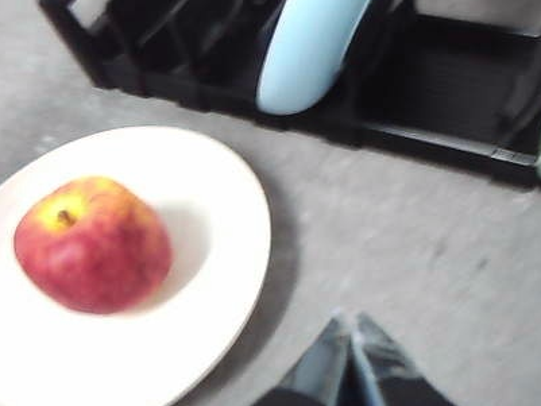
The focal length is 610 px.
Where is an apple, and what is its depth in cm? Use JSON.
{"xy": [92, 246], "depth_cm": 29.7}
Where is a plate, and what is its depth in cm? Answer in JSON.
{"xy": [33, 374], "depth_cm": 32.5}
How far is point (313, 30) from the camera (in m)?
0.27
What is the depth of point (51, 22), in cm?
41.2
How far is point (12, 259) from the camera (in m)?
0.37
